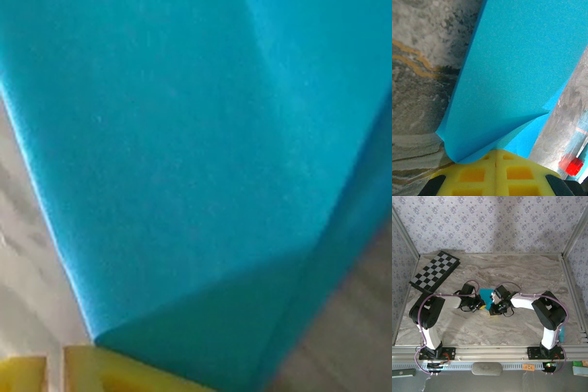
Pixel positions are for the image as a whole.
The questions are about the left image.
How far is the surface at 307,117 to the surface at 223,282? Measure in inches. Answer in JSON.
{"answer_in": 0.8}

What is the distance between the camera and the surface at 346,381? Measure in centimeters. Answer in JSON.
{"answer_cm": 8.3}

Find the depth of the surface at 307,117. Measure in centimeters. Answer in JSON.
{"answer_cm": 7.4}

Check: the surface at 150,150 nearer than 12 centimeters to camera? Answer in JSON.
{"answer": true}

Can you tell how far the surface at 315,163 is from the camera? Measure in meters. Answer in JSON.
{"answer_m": 0.075}

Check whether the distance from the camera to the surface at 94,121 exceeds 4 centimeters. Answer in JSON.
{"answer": true}

